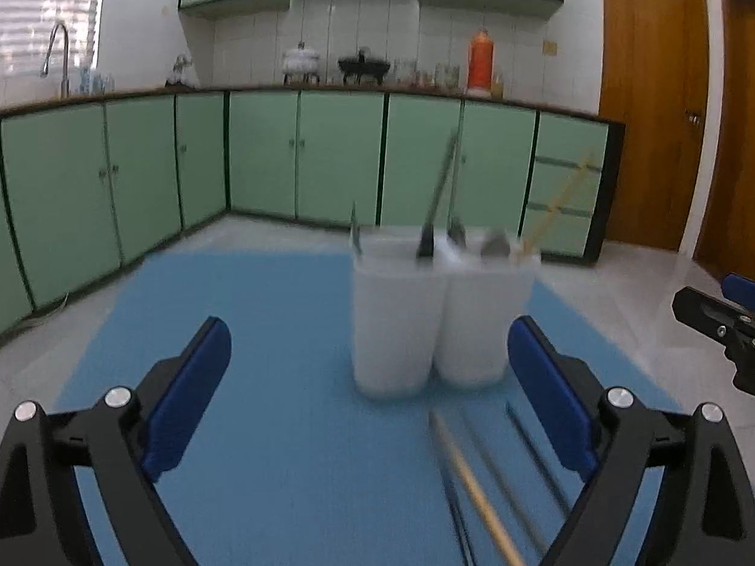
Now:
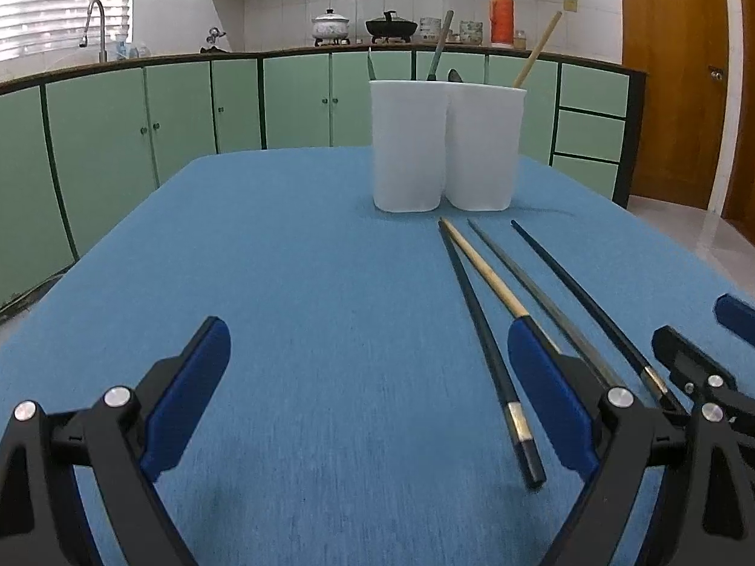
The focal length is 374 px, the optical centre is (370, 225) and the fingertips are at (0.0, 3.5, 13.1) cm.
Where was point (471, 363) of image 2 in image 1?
out of view
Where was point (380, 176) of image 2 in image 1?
[362, 349]
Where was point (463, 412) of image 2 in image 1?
out of view
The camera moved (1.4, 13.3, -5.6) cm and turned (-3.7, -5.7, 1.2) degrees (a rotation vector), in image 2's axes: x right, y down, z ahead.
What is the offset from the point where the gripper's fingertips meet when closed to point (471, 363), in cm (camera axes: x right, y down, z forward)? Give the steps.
Match in image 1: out of view, so can't triangulate
Depth ≈ 16.6 cm
Right of the camera ≈ 4.8 cm
Down from the camera ≈ 6.6 cm
Offset = (right, down, depth) - fingertips = (4.8, 6.6, 16.6) - (0.0, 3.5, 13.1) = (4.8, 3.1, 3.5) cm
Between the fingers? no
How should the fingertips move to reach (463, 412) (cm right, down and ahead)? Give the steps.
Match in image 1: out of view, so can't triangulate
Depth ≈ 13.9 cm
Right of the camera ≈ 3.9 cm
Down from the camera ≈ 7.8 cm
Offset = (right, down, depth) - fingertips = (3.9, 7.8, 13.9) - (0.0, 3.5, 13.1) = (3.9, 4.3, 0.8) cm
Between the fingers? no
